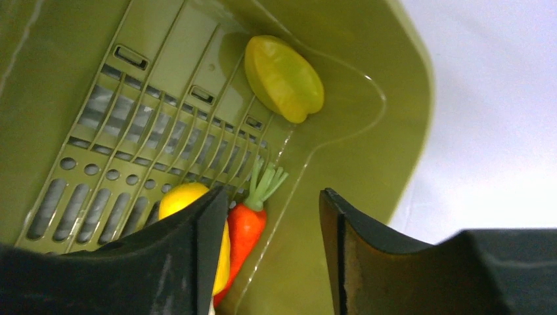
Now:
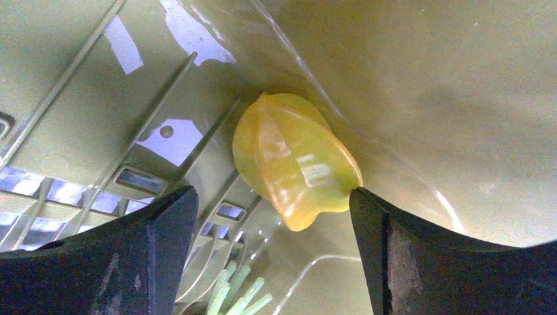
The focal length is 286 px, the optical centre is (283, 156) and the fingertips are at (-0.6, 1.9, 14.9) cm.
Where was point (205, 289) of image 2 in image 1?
[244, 178]
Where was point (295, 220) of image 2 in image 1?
[293, 116]
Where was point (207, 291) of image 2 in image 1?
[246, 180]
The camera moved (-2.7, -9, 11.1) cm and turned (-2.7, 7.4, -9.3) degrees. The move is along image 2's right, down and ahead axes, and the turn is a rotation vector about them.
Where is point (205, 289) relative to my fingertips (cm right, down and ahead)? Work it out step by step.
In image 1: (244, 178)
Lens distortion: small
Corrected for the turn = (244, 178) rotated by (2.7, -7.4, 9.3) degrees = (204, 155)
Disparity in y = 155 - 289 = -134 px
Pixels from centre = 155 - 156 = -1 px
Depth = (focal length × move down - pixels from centre × move ahead) / disparity = (286 × (-9) - (-1) × 11.1) / (-134) = (-2574 - (-11.1)) / (-134) = -2562.9 / (-134) = 19.1 cm
Right of the camera = (x - centre x) × depth / focal length = (205 - 283) × 19.1 / 286 = -5.2 cm
Down from the camera = (y - centre y) × depth / focal length = (289 - 156) × 19.1 / 286 = 8.9 cm
From the fingertips = (right, down, depth) - fingertips = (-5.2, 8.9, 19.1) - (-0.6, 1.9, 14.9) = (-4.6, 7.0, 4.2) cm
Would closing now pinch that exact spot? no
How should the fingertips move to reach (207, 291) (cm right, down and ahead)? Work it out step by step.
In image 1: (246, 180)
Lens distortion: small
Corrected for the turn = (246, 180) rotated by (2.7, -7.4, 9.3) degrees = (205, 157)
Disparity in y = 157 - 291 = -134 px
Pixels from centre = 157 - 156 = 1 px
Depth = (focal length × move down - pixels from centre × move ahead) / disparity = (286 × (-9) - 1 × 11.1) / (-134) = (-2574 - 11.1) / (-134) = -2585.1 / (-134) = 19.3 cm
Right of the camera = (x - centre x) × depth / focal length = (207 - 283) × 19.3 / 286 = -5.1 cm
Down from the camera = (y - centre y) × depth / focal length = (291 - 156) × 19.3 / 286 = 9.1 cm
From the fingertips = (right, down, depth) - fingertips = (-5.1, 9.1, 19.3) - (-0.6, 1.9, 14.9) = (-4.5, 7.2, 4.4) cm
Would closing now pinch that exact spot? no
